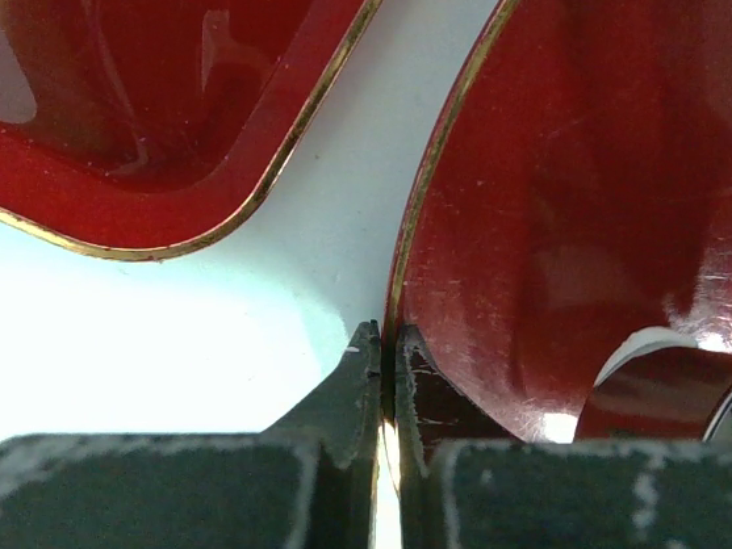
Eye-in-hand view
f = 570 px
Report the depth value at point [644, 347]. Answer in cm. That's 15.8 cm.
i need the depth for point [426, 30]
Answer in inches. Maybe 4.9 in.
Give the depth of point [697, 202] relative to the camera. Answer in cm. Somewhere near 14.9 cm.
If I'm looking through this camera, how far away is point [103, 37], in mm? Depth: 116 mm.
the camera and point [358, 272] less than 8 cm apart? no
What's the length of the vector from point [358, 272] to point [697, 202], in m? My estimate is 0.094 m.
